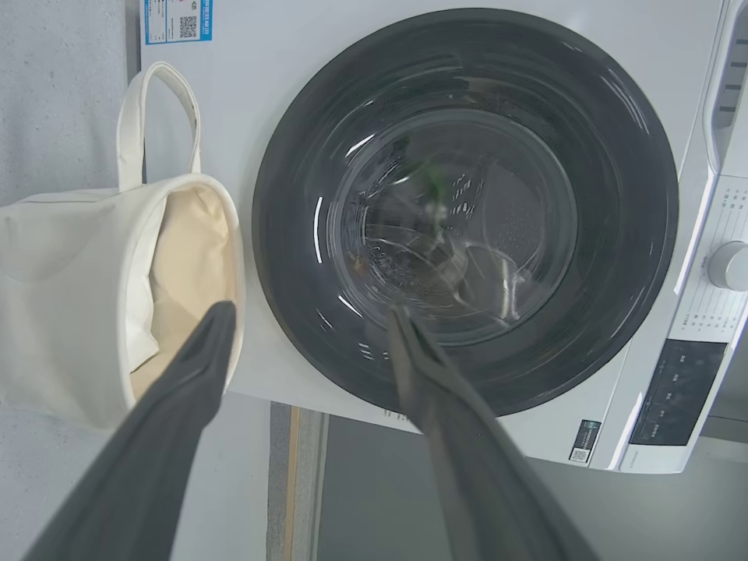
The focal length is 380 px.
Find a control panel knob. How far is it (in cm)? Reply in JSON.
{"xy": [735, 264], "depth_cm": 42.3}
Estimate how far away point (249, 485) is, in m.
1.29
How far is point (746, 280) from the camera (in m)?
0.42
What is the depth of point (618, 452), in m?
0.53
